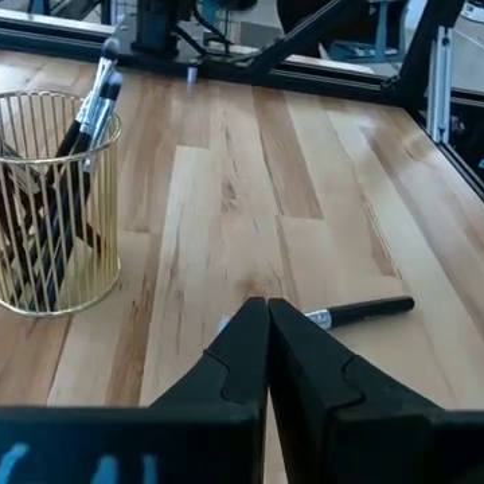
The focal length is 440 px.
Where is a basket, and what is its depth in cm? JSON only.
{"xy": [43, 196], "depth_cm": 20.8}
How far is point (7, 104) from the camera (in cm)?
23.6
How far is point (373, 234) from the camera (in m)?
0.362
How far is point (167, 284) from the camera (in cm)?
28.0
